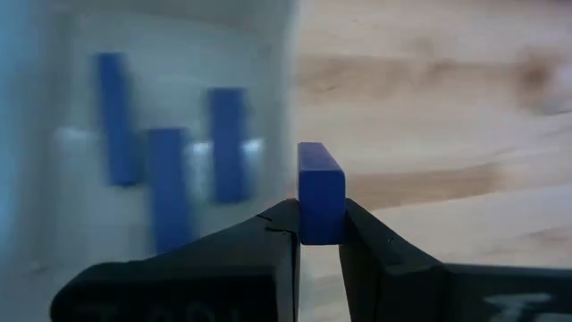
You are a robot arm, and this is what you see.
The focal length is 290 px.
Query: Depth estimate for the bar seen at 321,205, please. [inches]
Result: Around 3.7 in.
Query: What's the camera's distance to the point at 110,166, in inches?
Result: Around 7.2 in.
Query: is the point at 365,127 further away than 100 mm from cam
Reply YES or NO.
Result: YES.
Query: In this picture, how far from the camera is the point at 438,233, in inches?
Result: Around 10.1 in.
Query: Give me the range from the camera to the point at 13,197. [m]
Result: Around 0.164 m.
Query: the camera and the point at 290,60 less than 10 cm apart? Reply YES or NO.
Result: NO.
